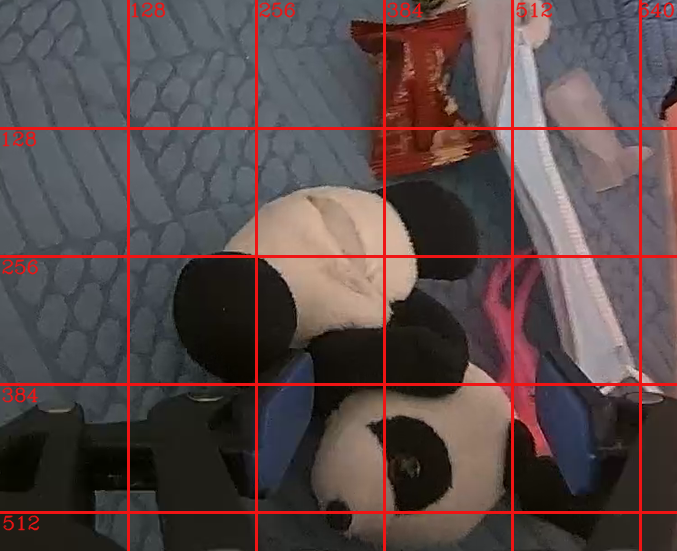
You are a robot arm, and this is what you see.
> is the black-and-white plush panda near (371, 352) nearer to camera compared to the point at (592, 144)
yes
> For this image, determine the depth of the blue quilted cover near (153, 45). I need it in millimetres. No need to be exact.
227 mm
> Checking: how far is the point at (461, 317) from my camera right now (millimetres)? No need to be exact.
254 mm
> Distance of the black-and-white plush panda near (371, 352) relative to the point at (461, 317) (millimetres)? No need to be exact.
107 mm
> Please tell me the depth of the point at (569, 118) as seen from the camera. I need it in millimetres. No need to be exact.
315 mm
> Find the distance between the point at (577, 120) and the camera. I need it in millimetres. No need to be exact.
314 mm
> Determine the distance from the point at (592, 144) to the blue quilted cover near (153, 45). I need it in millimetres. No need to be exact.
213 mm
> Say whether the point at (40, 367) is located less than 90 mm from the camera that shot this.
no
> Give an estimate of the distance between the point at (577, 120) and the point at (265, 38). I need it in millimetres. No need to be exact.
160 mm
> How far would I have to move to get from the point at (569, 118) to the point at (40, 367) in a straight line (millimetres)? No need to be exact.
262 mm
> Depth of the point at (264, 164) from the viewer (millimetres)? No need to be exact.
234 mm
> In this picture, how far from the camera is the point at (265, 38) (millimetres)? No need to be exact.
255 mm
